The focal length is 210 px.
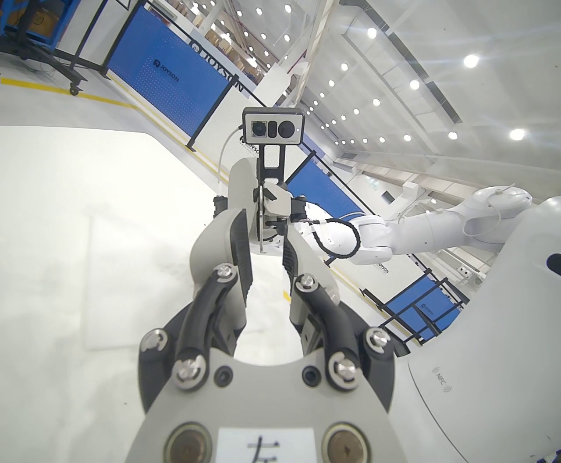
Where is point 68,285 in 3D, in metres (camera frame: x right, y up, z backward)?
(-0.225, -0.058, -0.216)

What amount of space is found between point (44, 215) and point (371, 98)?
666.4cm

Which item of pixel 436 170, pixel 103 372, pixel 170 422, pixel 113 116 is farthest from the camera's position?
pixel 436 170

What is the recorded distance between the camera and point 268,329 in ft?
1.347

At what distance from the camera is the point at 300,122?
8.94 inches

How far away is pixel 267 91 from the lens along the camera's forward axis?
4.944 m

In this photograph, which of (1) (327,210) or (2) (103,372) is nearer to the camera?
(2) (103,372)

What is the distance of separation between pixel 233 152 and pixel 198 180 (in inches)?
102.82

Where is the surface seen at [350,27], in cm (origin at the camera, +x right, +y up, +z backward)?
(154.0, 413.0, -393.8)

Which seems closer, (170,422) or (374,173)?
(170,422)

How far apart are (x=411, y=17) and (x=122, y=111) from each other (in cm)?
428.8

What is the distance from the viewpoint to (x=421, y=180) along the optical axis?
559.1 centimetres

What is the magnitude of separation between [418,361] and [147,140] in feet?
2.773

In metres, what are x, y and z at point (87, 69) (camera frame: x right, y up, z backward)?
(-2.366, 2.074, -2.403)

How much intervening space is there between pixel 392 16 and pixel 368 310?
5.004m

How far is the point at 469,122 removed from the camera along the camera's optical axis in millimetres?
3666

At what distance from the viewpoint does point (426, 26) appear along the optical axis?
9.160 feet

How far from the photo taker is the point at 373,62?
4.222 metres

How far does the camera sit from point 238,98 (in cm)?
283.1

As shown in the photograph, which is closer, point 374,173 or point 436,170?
point 436,170

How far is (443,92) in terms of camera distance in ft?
11.733

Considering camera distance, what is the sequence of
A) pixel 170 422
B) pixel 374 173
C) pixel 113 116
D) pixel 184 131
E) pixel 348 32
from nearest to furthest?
pixel 170 422 < pixel 113 116 < pixel 184 131 < pixel 348 32 < pixel 374 173

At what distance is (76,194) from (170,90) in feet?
10.814
